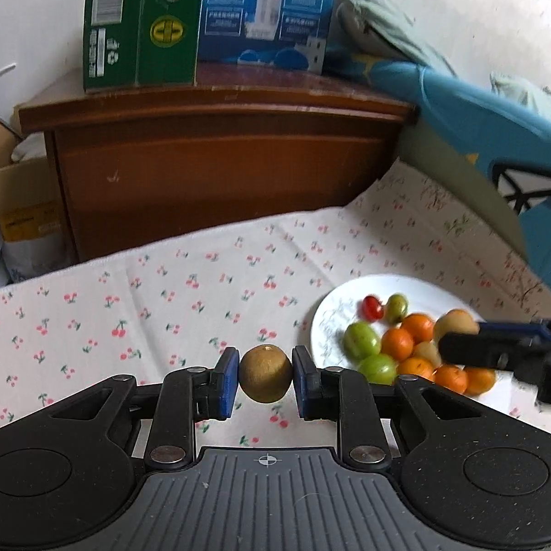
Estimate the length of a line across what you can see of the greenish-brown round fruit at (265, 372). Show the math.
Physical size ≈ 2.5 cm
Edge pixels: (265, 344), (265, 403)
Size in the image = 403 - 344 = 59 px
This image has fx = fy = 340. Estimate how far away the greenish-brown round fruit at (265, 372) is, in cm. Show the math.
Depth = focal length × physical size / size in the image = 340 × 2.5 / 59 = 14.4 cm
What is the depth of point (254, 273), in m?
0.350
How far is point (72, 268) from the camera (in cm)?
30.9
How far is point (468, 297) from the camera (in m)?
0.360
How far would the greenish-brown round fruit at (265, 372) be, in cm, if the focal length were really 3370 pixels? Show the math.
Depth = focal length × physical size / size in the image = 3370 × 2.5 / 59 = 142.8 cm
